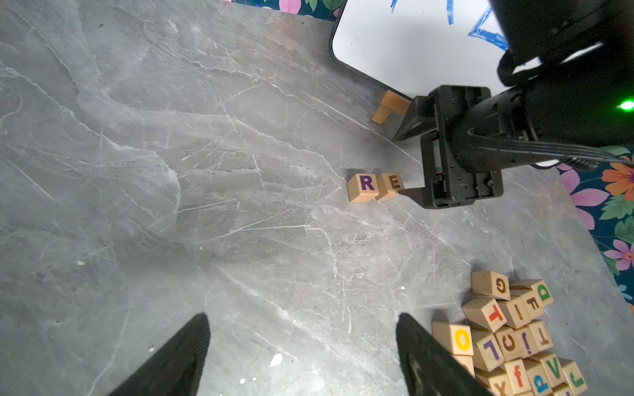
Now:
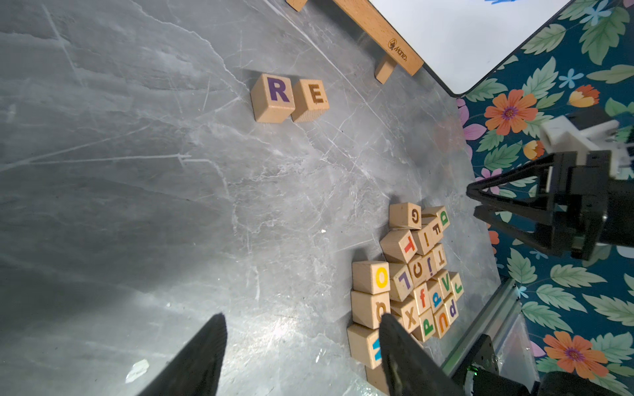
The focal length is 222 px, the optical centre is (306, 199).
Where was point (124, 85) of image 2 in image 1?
[281, 187]
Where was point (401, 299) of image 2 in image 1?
[488, 369]
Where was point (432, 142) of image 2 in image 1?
[523, 210]
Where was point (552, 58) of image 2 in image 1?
out of view
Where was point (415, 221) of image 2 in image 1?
[501, 290]
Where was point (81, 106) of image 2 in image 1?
[263, 199]
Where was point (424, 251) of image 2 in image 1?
[516, 325]
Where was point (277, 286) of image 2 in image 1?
[364, 327]
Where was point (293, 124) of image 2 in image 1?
[376, 202]
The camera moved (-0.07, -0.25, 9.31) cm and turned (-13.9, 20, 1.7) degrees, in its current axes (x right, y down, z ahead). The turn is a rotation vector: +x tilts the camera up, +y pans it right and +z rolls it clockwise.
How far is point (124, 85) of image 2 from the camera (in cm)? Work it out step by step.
Match in image 1: (281, 187)
Lens distortion: small, but non-square pixels can throw off triangulation
Depth: about 16.0 cm
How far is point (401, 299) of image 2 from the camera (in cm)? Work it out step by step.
Match in image 1: (488, 369)
Lens distortion: small, but non-square pixels can throw off triangulation
Depth: about 25.1 cm
